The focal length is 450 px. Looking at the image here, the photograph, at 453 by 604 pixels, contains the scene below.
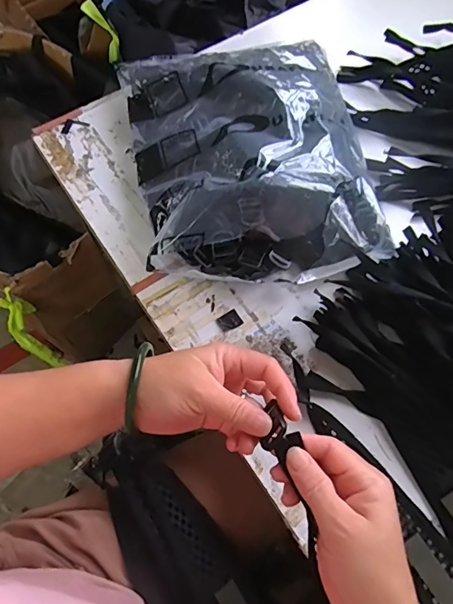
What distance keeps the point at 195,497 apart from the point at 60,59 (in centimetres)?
93.5

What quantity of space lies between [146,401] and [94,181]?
0.329 m

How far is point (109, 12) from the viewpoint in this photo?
855mm

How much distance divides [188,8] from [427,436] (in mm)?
805

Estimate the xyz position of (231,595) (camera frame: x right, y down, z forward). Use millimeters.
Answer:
(4, 273, 415)

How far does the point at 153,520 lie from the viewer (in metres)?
0.441

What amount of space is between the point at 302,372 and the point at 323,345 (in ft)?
0.121

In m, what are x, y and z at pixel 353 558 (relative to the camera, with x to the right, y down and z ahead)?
(0.079, 0.160, 0.278)

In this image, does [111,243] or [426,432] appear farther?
[111,243]

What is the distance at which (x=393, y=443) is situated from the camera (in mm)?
430

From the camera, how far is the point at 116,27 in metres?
0.851

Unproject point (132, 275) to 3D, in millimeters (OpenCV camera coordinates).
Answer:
(-105, -30, 499)

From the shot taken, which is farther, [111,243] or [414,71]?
[414,71]

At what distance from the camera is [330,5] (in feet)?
2.320

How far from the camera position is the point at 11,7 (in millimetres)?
1087

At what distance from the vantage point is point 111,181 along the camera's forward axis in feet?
1.793

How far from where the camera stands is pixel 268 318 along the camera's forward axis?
480 millimetres

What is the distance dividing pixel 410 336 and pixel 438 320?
4.4cm

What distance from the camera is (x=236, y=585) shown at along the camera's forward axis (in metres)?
0.421

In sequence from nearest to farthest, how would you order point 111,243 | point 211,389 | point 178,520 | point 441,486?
1. point 211,389
2. point 441,486
3. point 178,520
4. point 111,243

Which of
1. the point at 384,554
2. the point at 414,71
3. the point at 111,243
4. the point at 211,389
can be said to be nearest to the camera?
the point at 384,554

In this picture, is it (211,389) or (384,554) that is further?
(211,389)

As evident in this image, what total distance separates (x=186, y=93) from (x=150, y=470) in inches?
17.13
